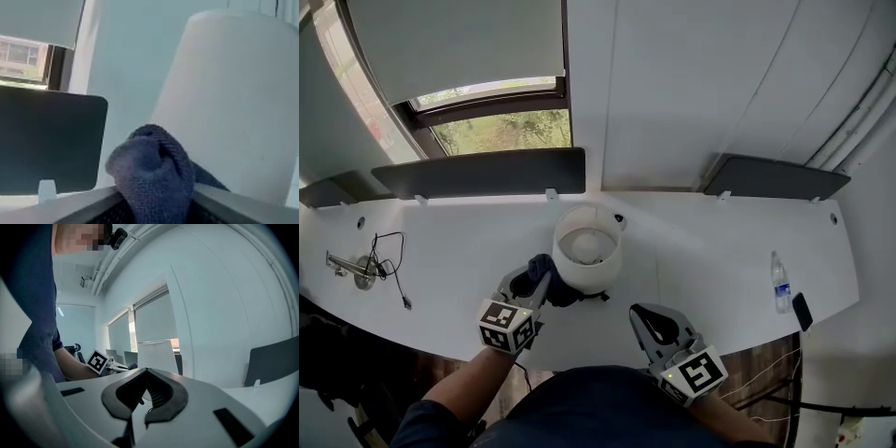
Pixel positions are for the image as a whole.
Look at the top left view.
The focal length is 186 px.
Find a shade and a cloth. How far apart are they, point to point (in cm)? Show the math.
Shade: at (238, 103), depth ≈ 11.8 cm
Cloth: at (153, 176), depth ≈ 8.4 cm
Offset in the image plane ≈ 6.4 cm
Depth offset = 11.8 − 8.4 = 3.4 cm
Total distance = √(offset in the image plane² + depth offset²) = √(6.4² + 3.4²) = 7.2 cm
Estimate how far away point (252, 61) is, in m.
0.118
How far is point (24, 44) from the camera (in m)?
0.707
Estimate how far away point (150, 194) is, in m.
0.080
